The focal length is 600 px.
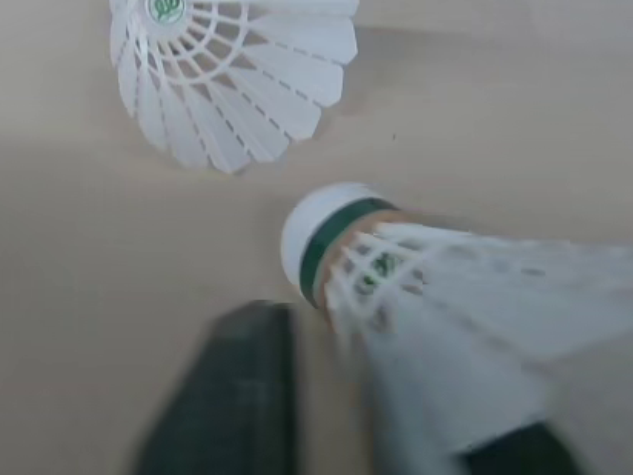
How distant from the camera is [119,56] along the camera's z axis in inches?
6.21

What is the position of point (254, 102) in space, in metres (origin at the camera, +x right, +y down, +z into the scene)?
(-0.016, -0.035, 0.156)

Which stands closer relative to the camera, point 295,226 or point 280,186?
point 295,226

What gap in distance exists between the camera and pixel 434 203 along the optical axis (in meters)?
0.143

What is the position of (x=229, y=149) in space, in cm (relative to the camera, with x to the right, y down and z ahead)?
(-2.2, -2.2, 15.3)

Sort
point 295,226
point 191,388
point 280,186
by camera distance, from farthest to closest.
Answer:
point 280,186 → point 295,226 → point 191,388

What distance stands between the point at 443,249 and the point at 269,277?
0.044 metres

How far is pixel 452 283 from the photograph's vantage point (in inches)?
3.54

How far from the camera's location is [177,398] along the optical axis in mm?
68

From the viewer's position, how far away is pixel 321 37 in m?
0.157

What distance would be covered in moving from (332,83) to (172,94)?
0.041 m

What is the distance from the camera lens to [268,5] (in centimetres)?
15.4

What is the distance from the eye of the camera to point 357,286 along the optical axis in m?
0.099

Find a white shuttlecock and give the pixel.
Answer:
(475,338)

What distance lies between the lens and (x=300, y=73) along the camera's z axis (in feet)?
0.516

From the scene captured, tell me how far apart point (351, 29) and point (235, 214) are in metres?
0.058

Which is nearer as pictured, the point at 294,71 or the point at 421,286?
the point at 421,286

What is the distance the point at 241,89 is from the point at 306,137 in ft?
0.068
